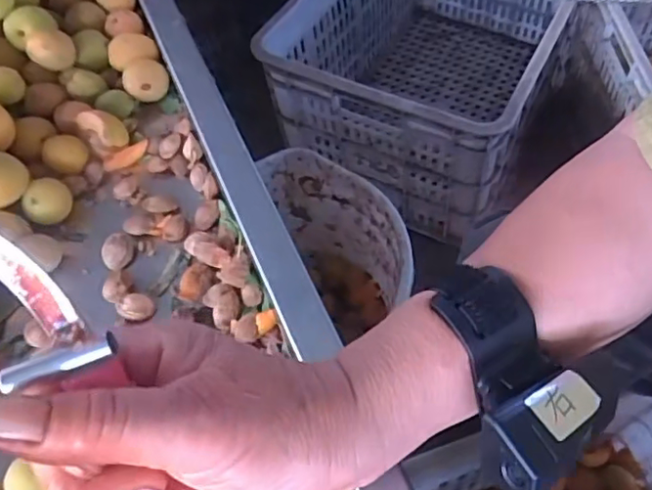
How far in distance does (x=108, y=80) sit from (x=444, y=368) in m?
0.456

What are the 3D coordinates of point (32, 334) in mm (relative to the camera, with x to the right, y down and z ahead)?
(-195, 60, 438)

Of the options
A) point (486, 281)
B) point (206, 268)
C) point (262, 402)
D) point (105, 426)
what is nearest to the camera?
point (105, 426)

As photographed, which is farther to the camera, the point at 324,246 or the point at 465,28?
the point at 465,28

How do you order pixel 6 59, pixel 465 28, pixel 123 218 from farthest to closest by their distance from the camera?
1. pixel 465 28
2. pixel 6 59
3. pixel 123 218

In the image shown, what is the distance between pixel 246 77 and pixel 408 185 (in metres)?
0.497

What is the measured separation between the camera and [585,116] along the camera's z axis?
912 millimetres

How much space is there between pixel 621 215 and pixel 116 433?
0.730ft

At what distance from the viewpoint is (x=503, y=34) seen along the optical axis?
1140 millimetres

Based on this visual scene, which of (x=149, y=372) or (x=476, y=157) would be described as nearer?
(x=149, y=372)

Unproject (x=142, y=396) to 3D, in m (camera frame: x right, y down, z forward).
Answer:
(-0.057, 0.048, 0.202)

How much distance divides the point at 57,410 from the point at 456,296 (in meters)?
0.149

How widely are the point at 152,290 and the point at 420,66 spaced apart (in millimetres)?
836

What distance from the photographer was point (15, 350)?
442 mm

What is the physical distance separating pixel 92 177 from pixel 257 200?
16.9 centimetres

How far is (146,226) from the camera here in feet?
1.552

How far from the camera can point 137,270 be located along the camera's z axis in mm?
465

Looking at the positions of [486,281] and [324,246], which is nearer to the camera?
[486,281]

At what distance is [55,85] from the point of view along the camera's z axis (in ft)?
1.772

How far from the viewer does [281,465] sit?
209mm

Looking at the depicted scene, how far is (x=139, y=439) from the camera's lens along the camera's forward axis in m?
0.193

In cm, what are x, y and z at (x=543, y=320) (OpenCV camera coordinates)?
(9.8, 3.4, 25.2)

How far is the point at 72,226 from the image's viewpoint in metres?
0.497
